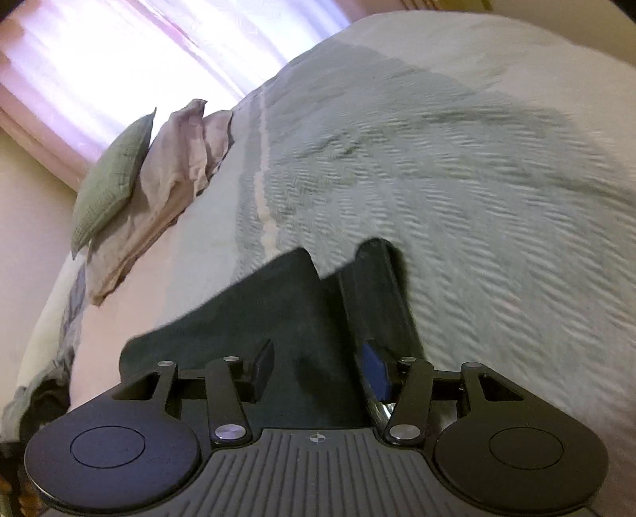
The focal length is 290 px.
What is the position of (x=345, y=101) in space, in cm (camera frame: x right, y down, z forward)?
(6.1, -28.4, 42.7)

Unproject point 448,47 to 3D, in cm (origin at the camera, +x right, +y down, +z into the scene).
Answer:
(21.3, -34.1, 31.2)

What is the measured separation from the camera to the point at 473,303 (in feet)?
0.496

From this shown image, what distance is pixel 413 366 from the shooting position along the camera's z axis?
8.8cm

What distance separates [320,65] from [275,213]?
554 millimetres

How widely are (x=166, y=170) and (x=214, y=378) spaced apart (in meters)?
0.741

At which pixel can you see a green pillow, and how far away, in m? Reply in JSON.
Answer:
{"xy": [111, 179], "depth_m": 0.678}

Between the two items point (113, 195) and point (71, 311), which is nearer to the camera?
point (113, 195)

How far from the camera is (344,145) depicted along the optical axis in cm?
35.2

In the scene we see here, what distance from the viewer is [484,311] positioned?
0.144 m

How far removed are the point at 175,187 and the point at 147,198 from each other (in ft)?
0.391

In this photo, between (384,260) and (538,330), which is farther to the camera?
(384,260)

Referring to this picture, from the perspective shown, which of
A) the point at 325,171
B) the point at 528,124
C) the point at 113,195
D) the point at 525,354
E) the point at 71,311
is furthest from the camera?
the point at 71,311

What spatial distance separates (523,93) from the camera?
0.609 feet

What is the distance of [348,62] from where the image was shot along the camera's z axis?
0.530 metres

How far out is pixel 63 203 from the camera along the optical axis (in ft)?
5.269

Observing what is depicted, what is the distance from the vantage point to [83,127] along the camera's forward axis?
4.635 ft

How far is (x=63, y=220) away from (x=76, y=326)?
43.69 inches
